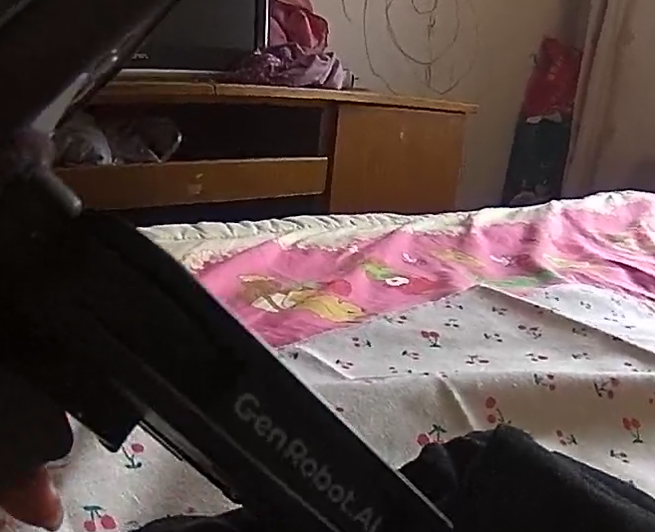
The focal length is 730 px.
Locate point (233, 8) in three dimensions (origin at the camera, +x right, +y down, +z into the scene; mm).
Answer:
(-204, -570, 1559)

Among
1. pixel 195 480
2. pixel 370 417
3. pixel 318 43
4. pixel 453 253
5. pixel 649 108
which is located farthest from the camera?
pixel 649 108

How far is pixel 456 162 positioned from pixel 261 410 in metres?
1.484

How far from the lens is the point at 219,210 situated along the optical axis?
4.118 ft

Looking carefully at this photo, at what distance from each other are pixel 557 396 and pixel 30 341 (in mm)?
312

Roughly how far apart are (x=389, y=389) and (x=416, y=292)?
0.291m

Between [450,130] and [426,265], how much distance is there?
83.4 centimetres

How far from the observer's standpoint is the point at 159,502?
10.88 inches

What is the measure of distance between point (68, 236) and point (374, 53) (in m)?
2.006

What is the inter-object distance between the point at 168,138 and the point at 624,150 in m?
1.517

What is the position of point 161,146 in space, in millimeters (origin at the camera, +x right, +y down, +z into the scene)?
(-279, -209, 1241)

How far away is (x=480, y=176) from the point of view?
95.77 inches

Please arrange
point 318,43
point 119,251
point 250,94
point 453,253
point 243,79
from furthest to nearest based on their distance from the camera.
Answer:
point 318,43 > point 243,79 > point 250,94 > point 453,253 > point 119,251

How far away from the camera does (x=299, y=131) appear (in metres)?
1.351

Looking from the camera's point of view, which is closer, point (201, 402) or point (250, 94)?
point (201, 402)

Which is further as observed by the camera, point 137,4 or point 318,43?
point 318,43

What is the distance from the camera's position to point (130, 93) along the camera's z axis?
111.8 cm

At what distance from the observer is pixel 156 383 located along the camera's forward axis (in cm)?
11.3

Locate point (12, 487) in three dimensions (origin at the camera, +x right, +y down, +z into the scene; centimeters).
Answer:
(-6.7, 4.4, 14.3)

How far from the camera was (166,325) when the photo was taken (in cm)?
11.4

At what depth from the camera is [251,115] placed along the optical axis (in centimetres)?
132.3

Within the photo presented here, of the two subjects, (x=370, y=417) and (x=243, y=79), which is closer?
(x=370, y=417)

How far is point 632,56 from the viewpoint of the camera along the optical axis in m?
2.177
